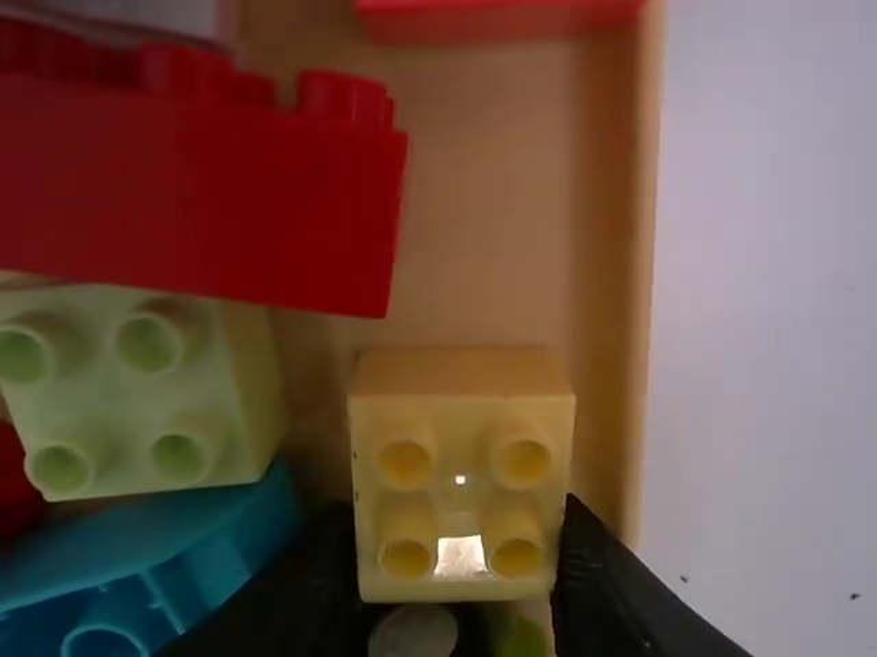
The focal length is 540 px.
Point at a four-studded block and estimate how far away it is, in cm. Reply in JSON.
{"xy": [463, 498], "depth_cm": 7.8}
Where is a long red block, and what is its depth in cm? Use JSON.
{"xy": [207, 199], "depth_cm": 5.4}
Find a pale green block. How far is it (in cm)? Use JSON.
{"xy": [137, 386], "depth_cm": 7.2}
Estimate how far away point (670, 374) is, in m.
0.098
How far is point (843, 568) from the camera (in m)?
0.115
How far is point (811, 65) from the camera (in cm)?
8.2
